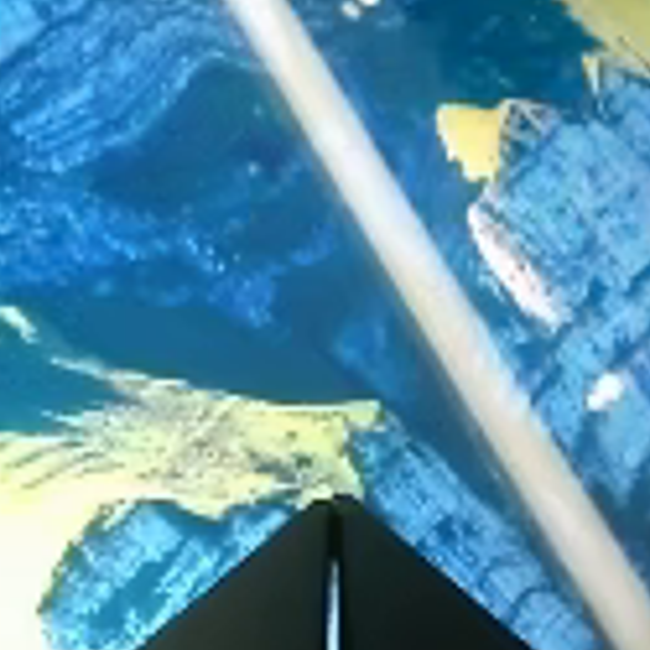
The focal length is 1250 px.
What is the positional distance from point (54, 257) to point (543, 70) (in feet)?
1.40

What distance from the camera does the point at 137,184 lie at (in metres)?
0.73

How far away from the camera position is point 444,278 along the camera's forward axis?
802 mm

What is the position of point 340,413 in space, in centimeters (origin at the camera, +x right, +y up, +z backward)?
(0.9, -5.1, -72.2)

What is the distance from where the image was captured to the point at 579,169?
901 mm

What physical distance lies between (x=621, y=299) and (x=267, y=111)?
27.6 centimetres

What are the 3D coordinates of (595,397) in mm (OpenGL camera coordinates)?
(175, -47, -815)

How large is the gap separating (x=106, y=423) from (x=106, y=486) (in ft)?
0.11

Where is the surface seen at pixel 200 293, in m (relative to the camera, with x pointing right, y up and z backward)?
(-0.071, 0.018, -0.715)

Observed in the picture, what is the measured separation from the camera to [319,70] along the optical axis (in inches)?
32.77

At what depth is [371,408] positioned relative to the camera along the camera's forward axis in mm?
733

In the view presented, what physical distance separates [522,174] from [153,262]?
0.970ft

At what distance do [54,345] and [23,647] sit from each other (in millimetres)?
160

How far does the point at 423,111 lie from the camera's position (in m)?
0.86

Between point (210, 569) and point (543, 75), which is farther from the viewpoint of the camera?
point (543, 75)

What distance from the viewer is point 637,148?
36.97 inches

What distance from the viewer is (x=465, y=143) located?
86.3 cm

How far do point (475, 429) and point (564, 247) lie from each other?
170 mm

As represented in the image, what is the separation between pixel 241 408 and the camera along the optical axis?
27.33 inches

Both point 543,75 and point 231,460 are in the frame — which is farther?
point 543,75
